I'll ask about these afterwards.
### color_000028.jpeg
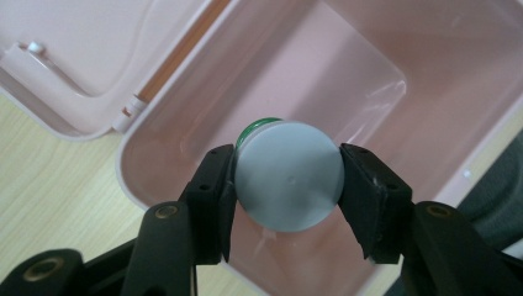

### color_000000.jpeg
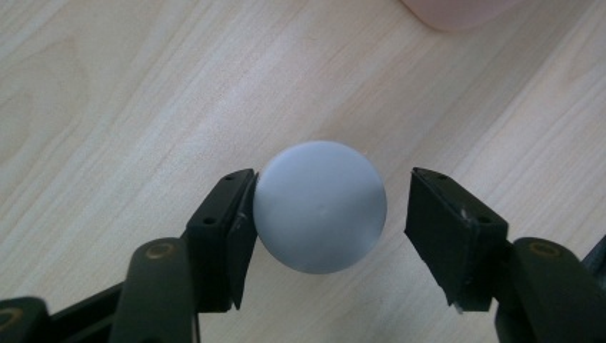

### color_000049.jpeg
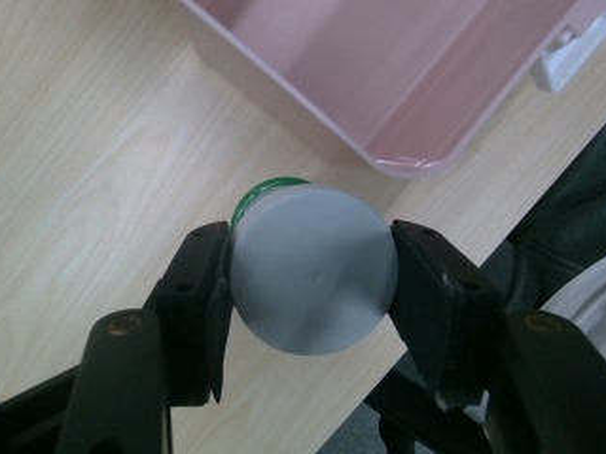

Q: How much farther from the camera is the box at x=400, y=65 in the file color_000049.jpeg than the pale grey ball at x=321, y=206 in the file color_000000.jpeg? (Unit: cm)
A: 19.5cm
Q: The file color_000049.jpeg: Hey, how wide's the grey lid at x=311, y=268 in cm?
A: 3.9cm
